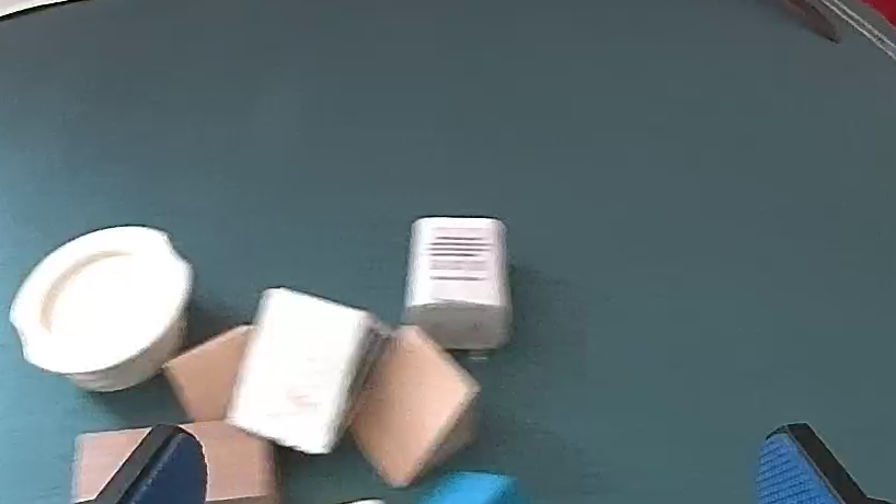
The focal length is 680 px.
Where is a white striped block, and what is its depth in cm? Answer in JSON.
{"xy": [308, 384], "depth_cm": 17.8}
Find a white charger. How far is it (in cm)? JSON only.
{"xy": [458, 279], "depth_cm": 21.1}
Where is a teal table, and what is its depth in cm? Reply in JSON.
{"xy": [647, 164], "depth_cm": 29.8}
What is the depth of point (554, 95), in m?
0.339
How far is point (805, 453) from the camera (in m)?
0.094
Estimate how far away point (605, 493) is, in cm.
18.0
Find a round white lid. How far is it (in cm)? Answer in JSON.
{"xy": [105, 301], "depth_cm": 20.0}
